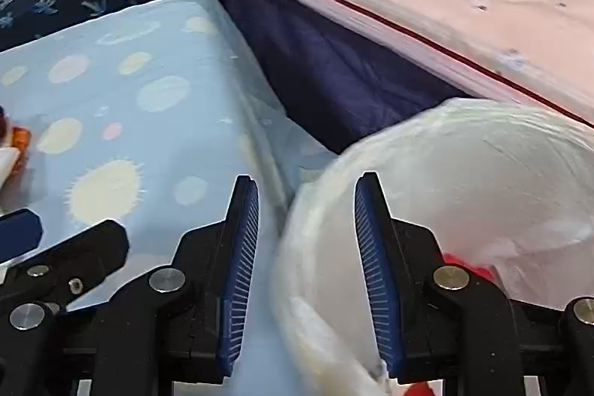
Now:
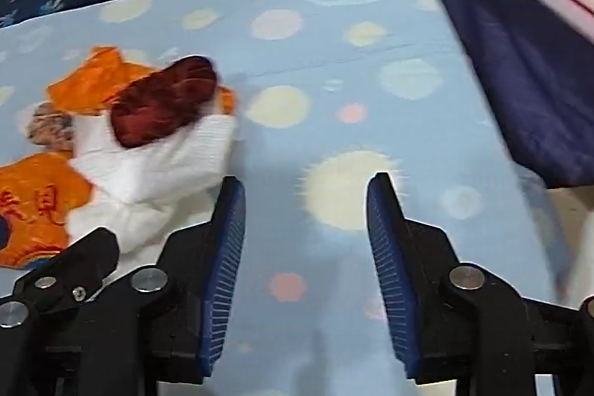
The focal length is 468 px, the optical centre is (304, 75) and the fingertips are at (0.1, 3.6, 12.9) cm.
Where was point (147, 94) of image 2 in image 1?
out of view
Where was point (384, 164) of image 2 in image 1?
[131, 169]
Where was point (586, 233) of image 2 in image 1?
[296, 204]
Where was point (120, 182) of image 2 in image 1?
out of view
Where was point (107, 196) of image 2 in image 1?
out of view
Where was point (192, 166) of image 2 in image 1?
out of view
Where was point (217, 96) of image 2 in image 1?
[9, 134]
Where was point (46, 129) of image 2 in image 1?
out of view
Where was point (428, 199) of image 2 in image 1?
[161, 193]
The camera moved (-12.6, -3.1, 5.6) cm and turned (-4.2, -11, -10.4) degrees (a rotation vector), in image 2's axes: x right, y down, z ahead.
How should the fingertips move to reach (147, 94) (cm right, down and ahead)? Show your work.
Same point in image 1: out of view, so can't triangulate
Estimated depth ≈ 29.1 cm
Right of the camera ≈ -10.1 cm
Down from the camera ≈ 1.2 cm
Offset = (right, down, depth) - fingertips = (-10.1, 1.2, 29.1) - (0.1, 3.6, 12.9) = (-10.2, -2.4, 16.2) cm
Between the fingers? no
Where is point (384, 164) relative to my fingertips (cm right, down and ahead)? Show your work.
Same point in image 1: (131, 169)
Lens distortion: too large to triangulate
Estimated depth ≈ 30.0 cm
Right of the camera = (x - centre x) × depth / focal length = (384 - 304) × 30.0 / 468 = 5.1 cm
Down from the camera = (y - centre y) × depth / focal length = (164 - 75) × 30.0 / 468 = 5.7 cm
Offset = (right, down, depth) - fingertips = (5.1, 5.7, 30.0) - (0.1, 3.6, 12.9) = (5.0, 2.1, 17.1) cm
Between the fingers? no
